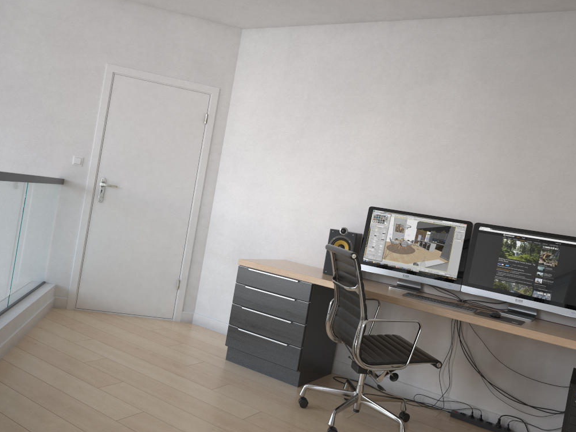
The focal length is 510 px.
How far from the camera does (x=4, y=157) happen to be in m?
4.21

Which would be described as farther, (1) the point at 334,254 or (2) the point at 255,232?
(2) the point at 255,232

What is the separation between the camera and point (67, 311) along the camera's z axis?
14.0 ft

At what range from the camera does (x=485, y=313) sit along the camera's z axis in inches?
118

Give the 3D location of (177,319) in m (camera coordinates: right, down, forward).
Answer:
(-0.99, 0.94, 4.58)

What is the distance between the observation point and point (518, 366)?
10.5ft

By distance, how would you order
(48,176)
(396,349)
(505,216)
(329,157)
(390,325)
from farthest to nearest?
1. (48,176)
2. (329,157)
3. (390,325)
4. (505,216)
5. (396,349)

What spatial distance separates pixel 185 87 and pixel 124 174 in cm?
94

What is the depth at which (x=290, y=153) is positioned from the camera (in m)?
4.22

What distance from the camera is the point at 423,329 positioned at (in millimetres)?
3530

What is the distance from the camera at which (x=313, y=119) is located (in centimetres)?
414

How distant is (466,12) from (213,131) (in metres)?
2.28

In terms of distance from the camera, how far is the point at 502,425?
321 cm

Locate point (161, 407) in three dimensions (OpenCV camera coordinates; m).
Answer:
(-0.68, 1.02, 2.72)

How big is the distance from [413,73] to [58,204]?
10.1 feet

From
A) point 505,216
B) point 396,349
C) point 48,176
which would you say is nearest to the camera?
point 396,349

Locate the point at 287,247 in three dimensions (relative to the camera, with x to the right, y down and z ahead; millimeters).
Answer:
(-5, 256, 4164)

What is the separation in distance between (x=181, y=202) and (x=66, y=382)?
2.03 m

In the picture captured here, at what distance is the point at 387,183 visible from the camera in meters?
3.76

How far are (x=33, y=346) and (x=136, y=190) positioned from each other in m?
1.61

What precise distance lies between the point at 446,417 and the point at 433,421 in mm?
157

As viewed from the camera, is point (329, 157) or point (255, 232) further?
point (255, 232)

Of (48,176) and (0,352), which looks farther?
(48,176)
